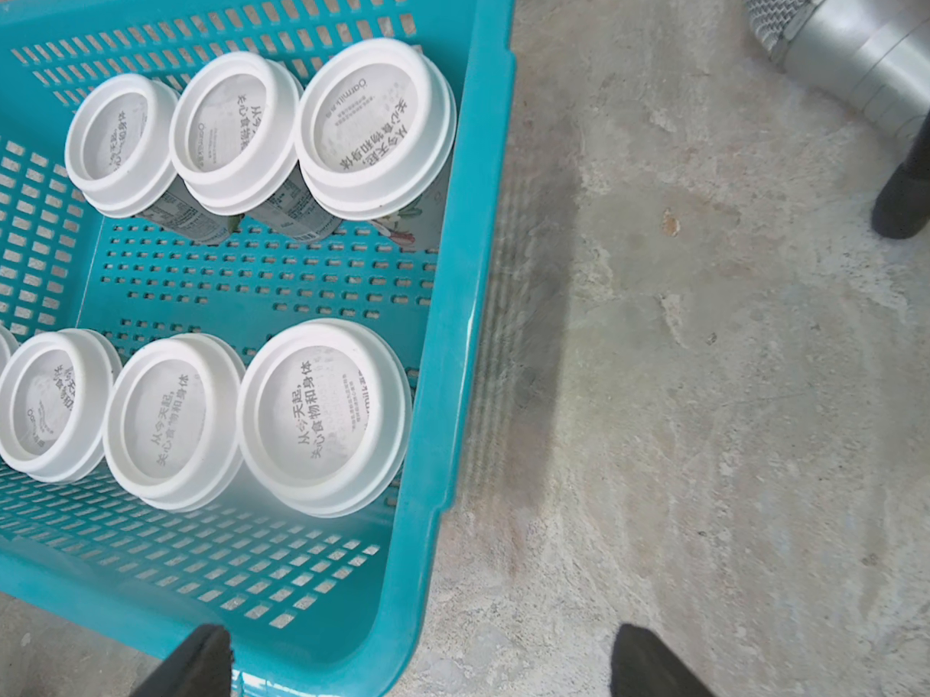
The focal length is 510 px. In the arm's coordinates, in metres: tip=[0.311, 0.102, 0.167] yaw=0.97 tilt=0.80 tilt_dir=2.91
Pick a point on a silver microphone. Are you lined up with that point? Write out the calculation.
Silver microphone: pixel (900, 44)
Where the gripper would land, going straight down: (541, 563)
Offset right in the picture ≈ 0.147 m
Offset up in the picture ≈ 0.181 m
Picture right, in the arm's axes = (cos(yaw), sin(yaw)) = (cos(0.97), sin(0.97)) = (0.565, 0.825)
Picture up, in the arm's axes = (-sin(yaw), cos(yaw)) = (-0.825, 0.565)
Move = offset right * picture right + offset up * picture up = 0.147 * (0.565, 0.825) + 0.181 * (-0.825, 0.565) = (-0.066, 0.224) m
Target = tip + move = (0.311, 0.102) + (-0.066, 0.224) = (0.245, 0.326) m
Length of the move = sqrt((-0.066)^2 + 0.224^2) = 0.234 m
Lined up (within 0.02 m)? 0.234 >= 0.02, so no
